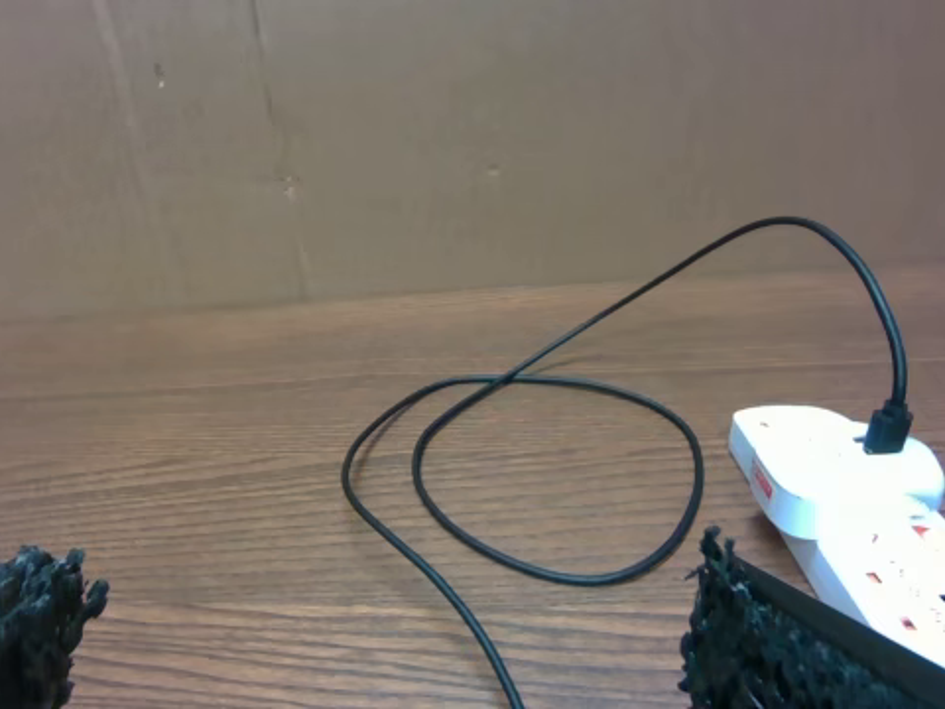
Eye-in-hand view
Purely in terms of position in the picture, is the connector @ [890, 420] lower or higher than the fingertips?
higher
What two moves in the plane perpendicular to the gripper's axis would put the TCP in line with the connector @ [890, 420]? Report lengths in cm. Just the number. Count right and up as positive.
[21.3, -6.9]
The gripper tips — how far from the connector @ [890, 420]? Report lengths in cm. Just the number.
27.8
